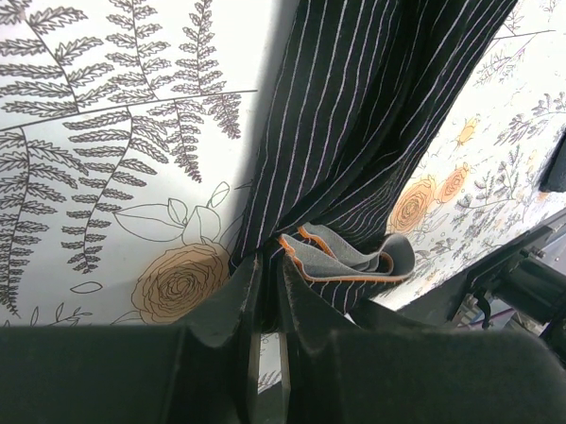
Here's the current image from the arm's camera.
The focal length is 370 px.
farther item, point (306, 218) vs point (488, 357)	Point (306, 218).
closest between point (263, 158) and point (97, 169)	Point (97, 169).
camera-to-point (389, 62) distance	0.130 meters.
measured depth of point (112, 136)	0.099 meters.
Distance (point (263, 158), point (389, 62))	0.055 meters.
